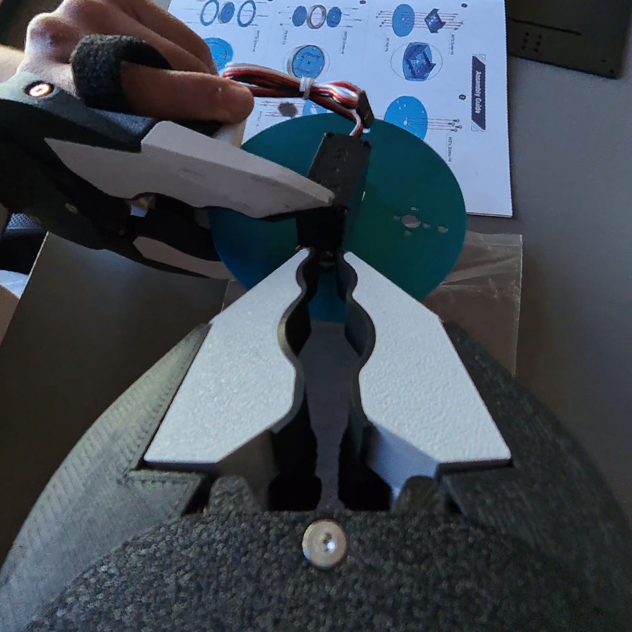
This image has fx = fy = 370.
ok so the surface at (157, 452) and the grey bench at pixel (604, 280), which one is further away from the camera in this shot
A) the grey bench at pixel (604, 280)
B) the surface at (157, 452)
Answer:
A) the grey bench at pixel (604, 280)
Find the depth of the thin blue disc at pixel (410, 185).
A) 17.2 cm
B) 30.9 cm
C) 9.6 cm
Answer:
A) 17.2 cm
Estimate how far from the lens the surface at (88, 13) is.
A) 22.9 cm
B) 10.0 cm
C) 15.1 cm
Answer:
C) 15.1 cm
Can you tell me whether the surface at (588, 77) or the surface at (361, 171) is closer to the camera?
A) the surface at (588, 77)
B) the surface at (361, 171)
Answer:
B) the surface at (361, 171)
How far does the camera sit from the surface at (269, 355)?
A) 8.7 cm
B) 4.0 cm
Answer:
A) 8.7 cm
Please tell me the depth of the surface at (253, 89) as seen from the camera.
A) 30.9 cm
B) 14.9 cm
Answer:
B) 14.9 cm
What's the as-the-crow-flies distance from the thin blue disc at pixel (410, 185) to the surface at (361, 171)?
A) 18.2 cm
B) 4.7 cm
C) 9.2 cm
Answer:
B) 4.7 cm
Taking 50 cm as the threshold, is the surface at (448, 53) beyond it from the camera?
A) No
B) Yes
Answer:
A) No
